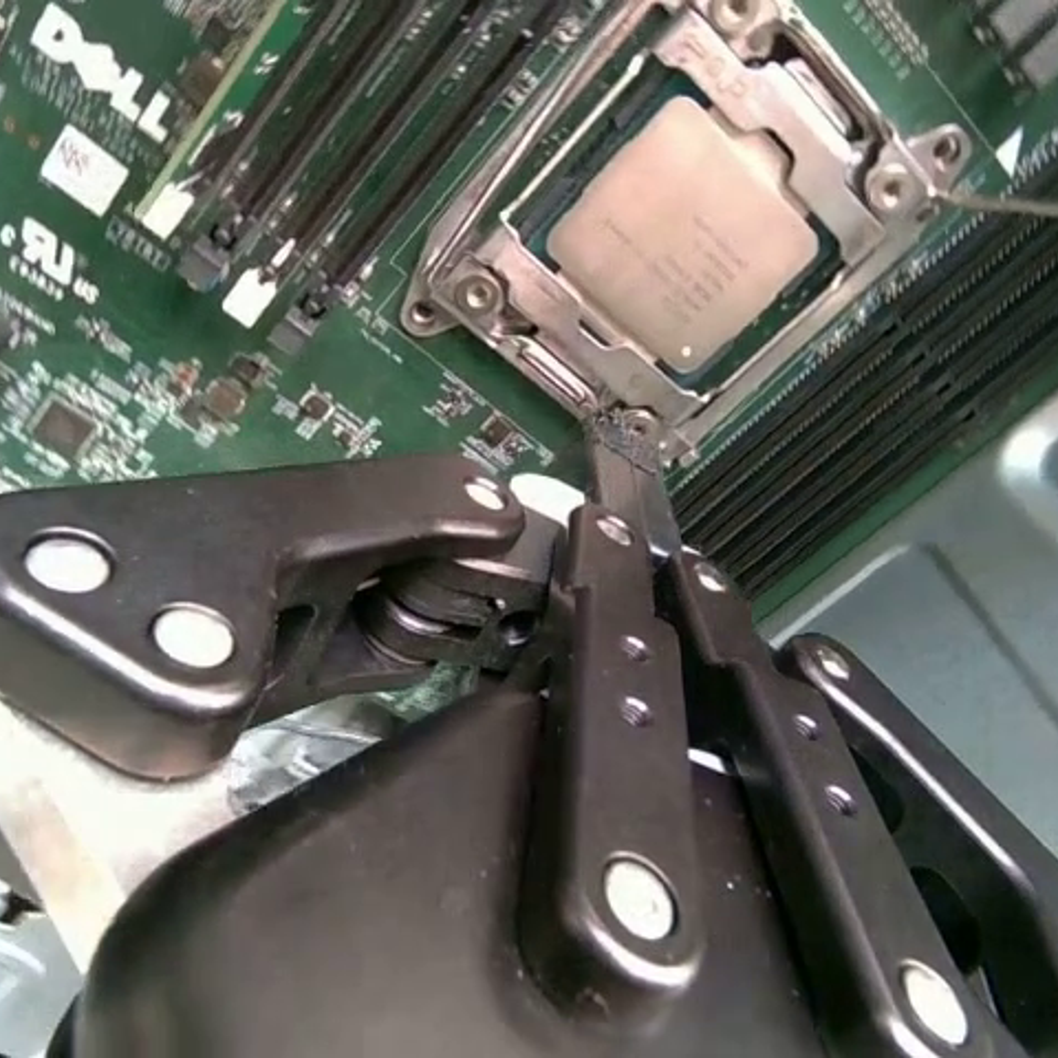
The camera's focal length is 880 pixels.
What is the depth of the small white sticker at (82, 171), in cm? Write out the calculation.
True span ≈ 1.2 cm
Opposite edges: (66, 196), (100, 147)
Apparent span = √((100 − 66)² + (196 − 147)²) = 60 px
Distance = focal length × true span / apparent span = 880 × 1.2 / 60 = 17.6 cm
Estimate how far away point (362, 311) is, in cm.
18.4
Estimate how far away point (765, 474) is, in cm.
20.4
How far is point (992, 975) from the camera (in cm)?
9.2
